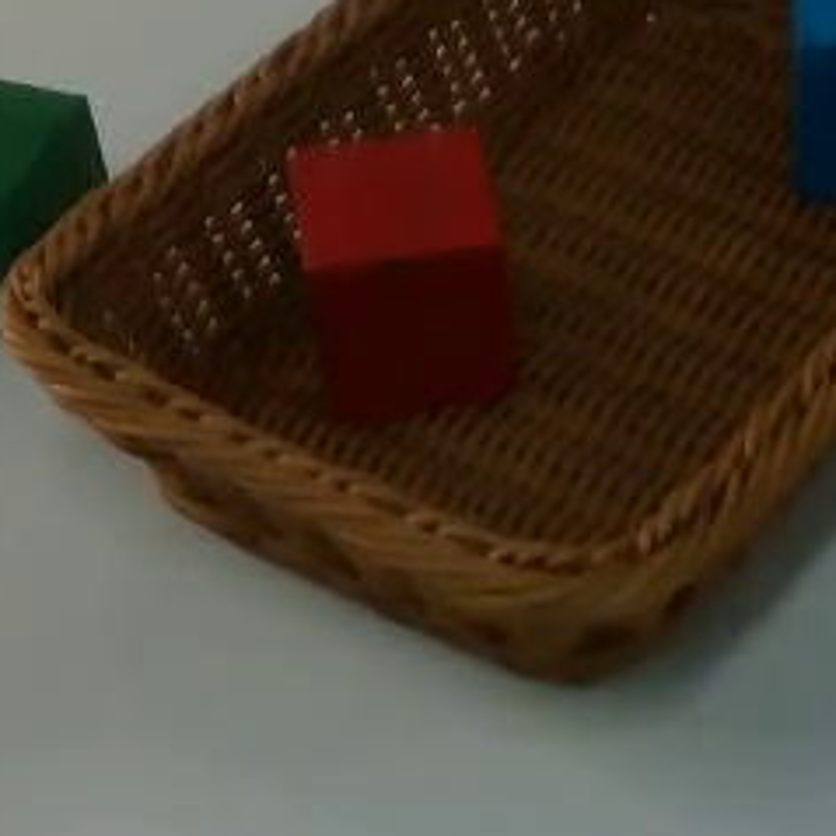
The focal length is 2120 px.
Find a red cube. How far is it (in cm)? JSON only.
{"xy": [400, 215], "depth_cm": 52.2}
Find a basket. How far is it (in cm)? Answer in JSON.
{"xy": [585, 12], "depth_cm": 64.7}
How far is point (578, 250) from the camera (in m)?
0.591
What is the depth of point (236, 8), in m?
0.697
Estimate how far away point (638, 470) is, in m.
0.534
